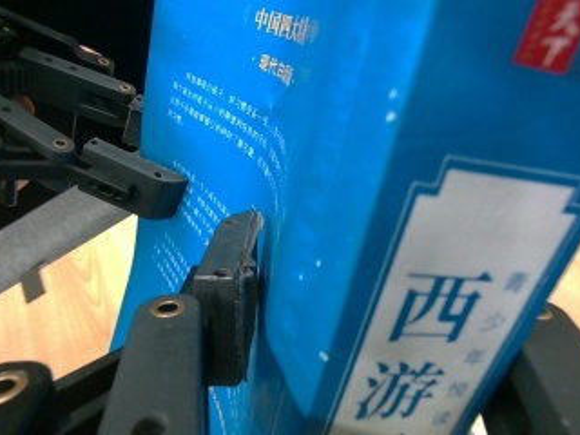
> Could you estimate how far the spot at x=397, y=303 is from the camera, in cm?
4.9 centimetres
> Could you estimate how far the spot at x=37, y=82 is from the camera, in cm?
17.9 centimetres
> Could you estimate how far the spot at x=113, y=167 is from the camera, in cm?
15.0 centimetres
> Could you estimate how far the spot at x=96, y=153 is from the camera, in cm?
14.7 centimetres
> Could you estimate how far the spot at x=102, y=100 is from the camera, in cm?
19.0 centimetres
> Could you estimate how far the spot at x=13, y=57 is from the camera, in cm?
17.5 centimetres
